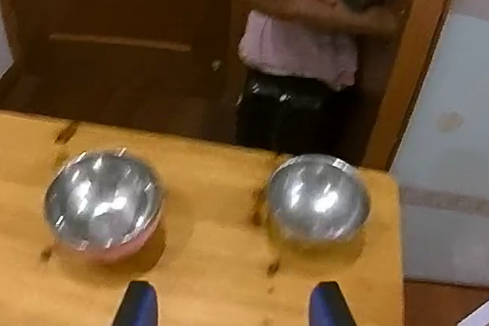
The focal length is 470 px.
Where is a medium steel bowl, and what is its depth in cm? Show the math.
Pixel: (318, 201)
Opposite edges: (266, 199), (369, 199)
Apparent size = 369 - 266 = 103 px
True size: about 11.0 cm
Depth = focal length * true size / apparent size = 470 * 11.0 / 103 = 50.2 cm
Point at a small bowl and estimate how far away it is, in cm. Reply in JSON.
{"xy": [104, 201], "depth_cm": 48.9}
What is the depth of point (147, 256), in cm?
49.2
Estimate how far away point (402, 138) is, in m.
0.876
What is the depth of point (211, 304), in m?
0.458
